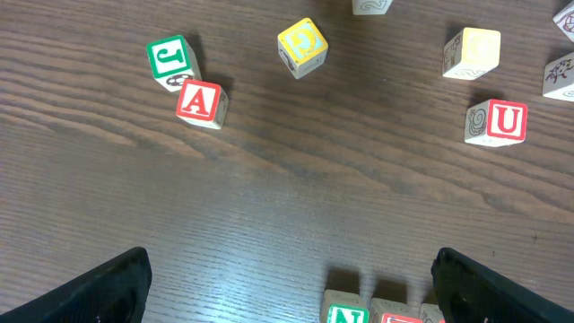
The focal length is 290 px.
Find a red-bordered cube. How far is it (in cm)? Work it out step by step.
Location: (204, 100)
Edges: (198, 124), (207, 82)
Apparent span = sqrt((207 - 198)**2 + (124 - 82)**2) = 43 px
Real span ~ 3.3 cm
Depth = focal length * real span / apparent span = 290 * 3.3 / 43 = 22.3 cm
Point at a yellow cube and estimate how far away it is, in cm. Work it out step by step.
Location: (473, 48)
Edges: (469, 79), (474, 28)
Apparent span = sqrt((474 - 469)**2 + (79 - 28)**2) = 51 px
Real span ~ 4.1 cm
Depth = focal length * real span / apparent span = 290 * 4.1 / 51 = 23.3 cm
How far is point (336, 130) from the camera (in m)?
0.25
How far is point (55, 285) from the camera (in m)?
0.24
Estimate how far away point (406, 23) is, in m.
0.26
